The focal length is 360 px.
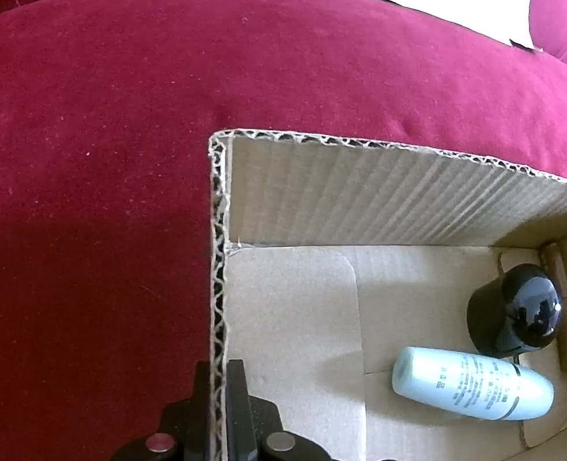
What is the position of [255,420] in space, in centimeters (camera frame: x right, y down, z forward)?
(-0.6, 4.7, 8.0)

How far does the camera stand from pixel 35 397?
0.103 meters

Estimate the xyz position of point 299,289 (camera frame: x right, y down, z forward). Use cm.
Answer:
(0.7, 2.3, 14.2)

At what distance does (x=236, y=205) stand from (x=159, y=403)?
0.252 ft

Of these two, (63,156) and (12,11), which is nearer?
(63,156)

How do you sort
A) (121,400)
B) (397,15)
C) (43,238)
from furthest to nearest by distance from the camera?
(397,15) > (43,238) > (121,400)

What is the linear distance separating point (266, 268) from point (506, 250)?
5.38 inches

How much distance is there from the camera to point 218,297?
0.237 feet

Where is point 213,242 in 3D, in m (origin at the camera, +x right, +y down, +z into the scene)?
(-0.015, 0.003, 0.077)

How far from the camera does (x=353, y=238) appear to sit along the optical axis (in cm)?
14.8

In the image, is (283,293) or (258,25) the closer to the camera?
(283,293)

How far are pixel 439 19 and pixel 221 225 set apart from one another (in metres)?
0.346

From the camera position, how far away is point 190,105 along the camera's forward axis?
0.585 ft

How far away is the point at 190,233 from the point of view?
0.145m

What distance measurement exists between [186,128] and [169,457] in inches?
5.88

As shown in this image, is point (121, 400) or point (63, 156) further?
point (63, 156)

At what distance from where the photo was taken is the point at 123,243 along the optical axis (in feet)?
0.453

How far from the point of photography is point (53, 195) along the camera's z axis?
143 mm

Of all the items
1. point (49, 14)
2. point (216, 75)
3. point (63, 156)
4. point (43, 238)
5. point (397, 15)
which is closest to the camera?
point (43, 238)

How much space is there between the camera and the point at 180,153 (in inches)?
6.42

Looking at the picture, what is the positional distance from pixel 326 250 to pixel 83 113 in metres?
0.147

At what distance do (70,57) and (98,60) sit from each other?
0.024m

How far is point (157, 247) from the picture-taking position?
0.140 m
